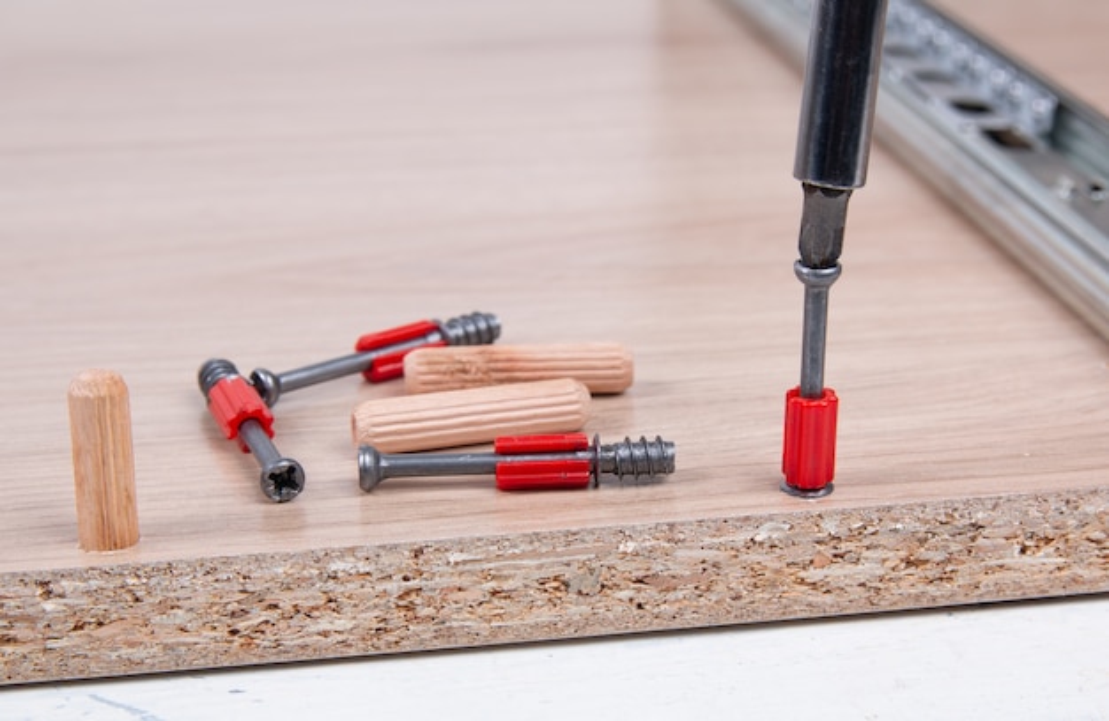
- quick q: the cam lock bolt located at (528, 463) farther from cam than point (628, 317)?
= no
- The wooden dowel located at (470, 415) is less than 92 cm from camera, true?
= yes
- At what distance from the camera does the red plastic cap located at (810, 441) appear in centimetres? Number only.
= 36
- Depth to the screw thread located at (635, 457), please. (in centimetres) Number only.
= 36
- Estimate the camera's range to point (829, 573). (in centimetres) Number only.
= 36
